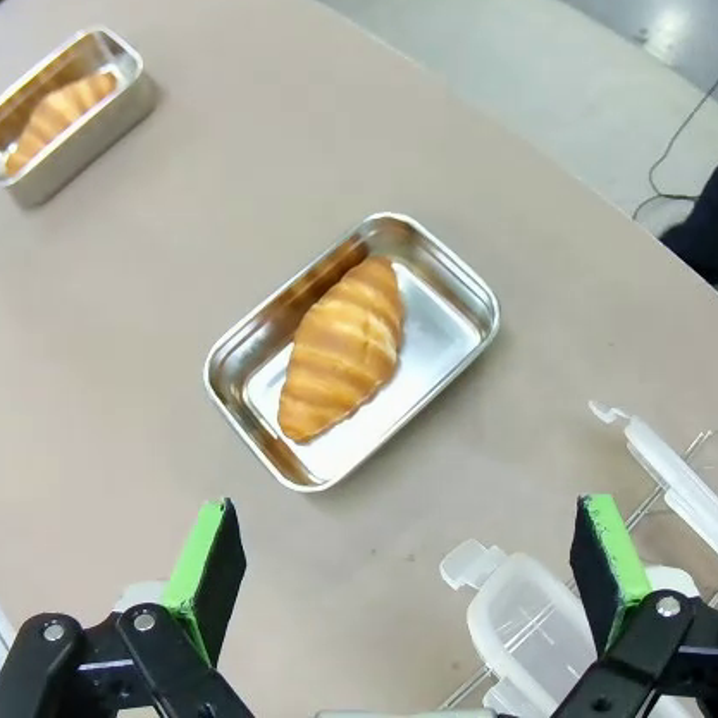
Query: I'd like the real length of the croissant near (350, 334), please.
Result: around 4.7 inches
